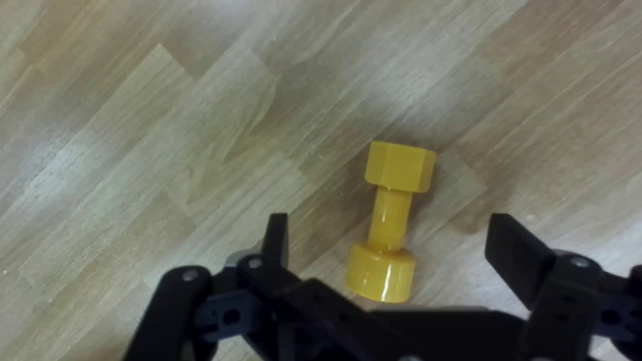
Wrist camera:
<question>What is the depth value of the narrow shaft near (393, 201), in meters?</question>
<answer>0.160</answer>
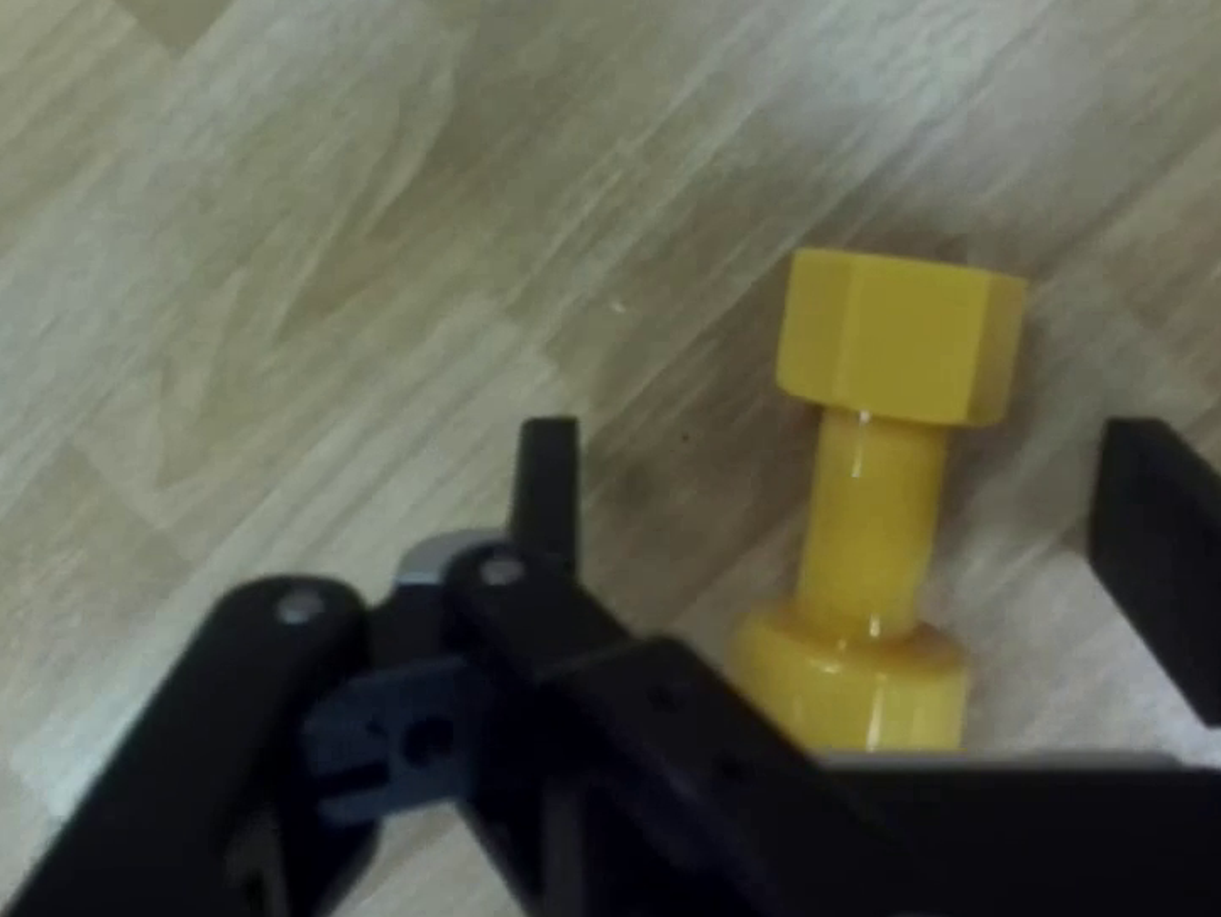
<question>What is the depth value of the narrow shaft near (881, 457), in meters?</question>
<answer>0.151</answer>
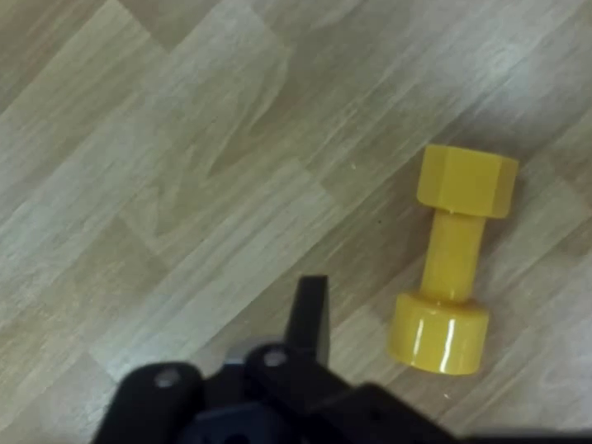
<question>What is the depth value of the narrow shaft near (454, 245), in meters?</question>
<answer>0.185</answer>
